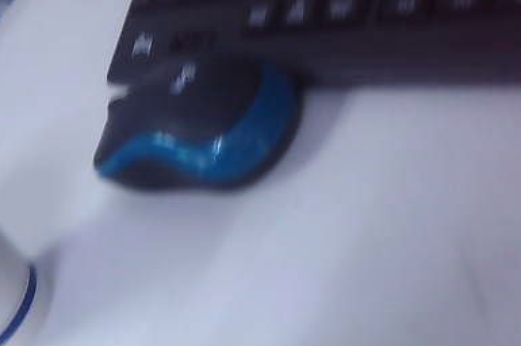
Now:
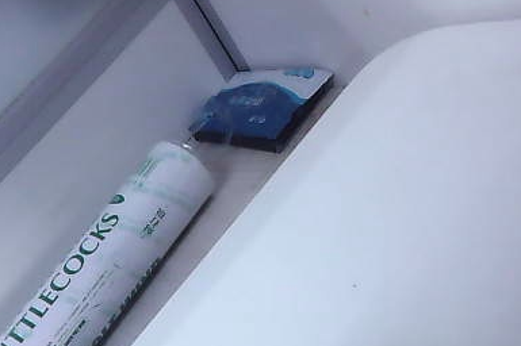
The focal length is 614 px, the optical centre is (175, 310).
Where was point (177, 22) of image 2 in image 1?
out of view
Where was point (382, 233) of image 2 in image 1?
[26, 92]
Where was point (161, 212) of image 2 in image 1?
out of view
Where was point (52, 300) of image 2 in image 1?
out of view
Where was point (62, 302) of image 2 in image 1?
out of view
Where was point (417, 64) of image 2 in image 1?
out of view
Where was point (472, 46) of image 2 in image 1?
out of view
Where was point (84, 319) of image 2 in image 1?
out of view
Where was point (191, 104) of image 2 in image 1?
out of view
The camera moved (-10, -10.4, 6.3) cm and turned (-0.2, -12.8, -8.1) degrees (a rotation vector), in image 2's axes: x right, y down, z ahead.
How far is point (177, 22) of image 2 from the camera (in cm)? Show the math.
Match in image 1: out of view, so can't triangulate
Depth by eye ≈ 60.8 cm
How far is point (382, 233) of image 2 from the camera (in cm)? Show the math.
Match in image 1: (26, 92)
Lens distortion: small
Corrected for the turn = (26, 92) rotated by (0.2, 12.8, 8.1) degrees = (197, 86)
Shift in x = 197 − 382 = -185 px
Pixels from centre = 197 − 175 = 22 px
Depth = (focal length × move right − pixels from centre × move ahead) ÷ shift = (614 × (-10) − 22 × 6.3) ÷ (-185) = (-6140 − 138.6) ÷ (-185) = -6278.6 ÷ (-185) = 33.9 cm
